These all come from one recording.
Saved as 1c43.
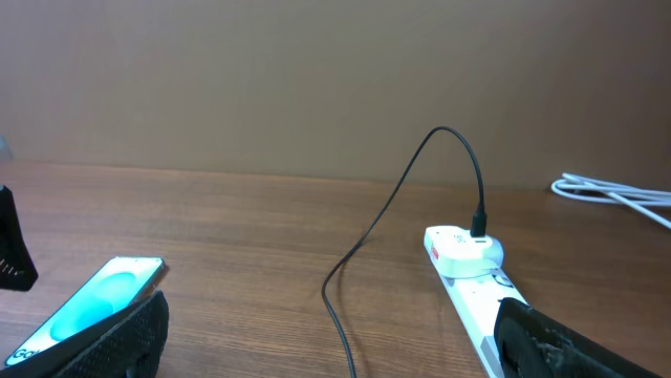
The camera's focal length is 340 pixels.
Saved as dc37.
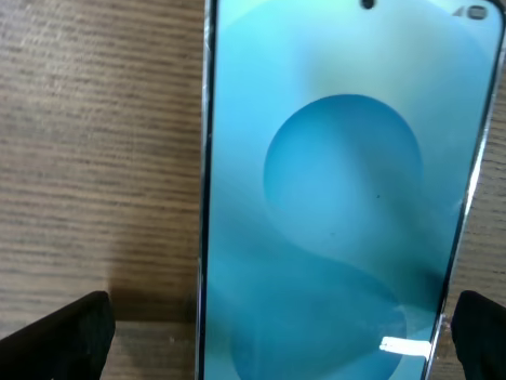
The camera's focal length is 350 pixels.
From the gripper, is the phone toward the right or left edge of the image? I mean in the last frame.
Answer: right
